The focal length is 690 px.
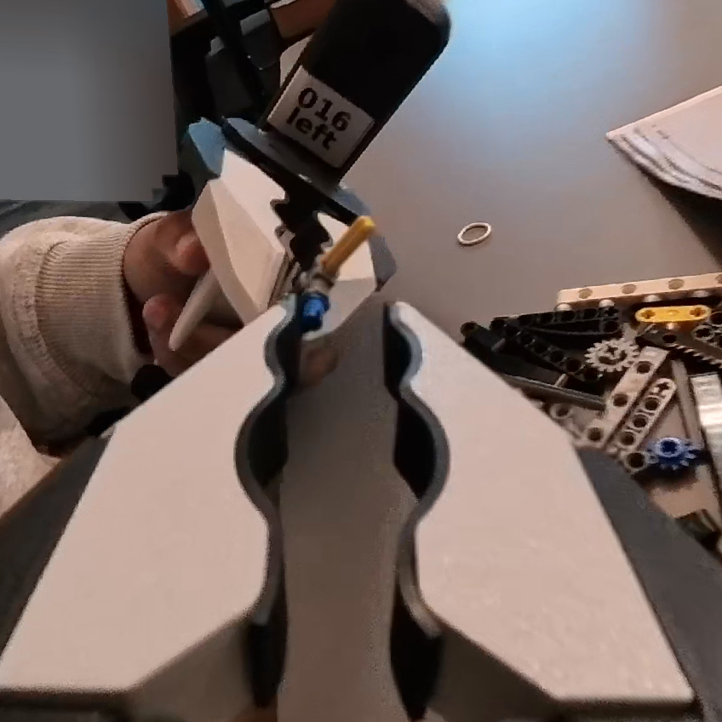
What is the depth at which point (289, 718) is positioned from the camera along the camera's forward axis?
0.201m

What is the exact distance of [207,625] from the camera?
0.069 meters

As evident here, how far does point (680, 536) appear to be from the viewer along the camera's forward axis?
0.264 feet

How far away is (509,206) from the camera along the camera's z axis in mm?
348

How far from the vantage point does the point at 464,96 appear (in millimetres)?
463

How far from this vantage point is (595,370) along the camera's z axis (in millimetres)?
241

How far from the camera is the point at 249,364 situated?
0.109 metres

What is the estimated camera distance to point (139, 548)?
3.02 inches

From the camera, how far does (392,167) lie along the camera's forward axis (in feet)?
1.410
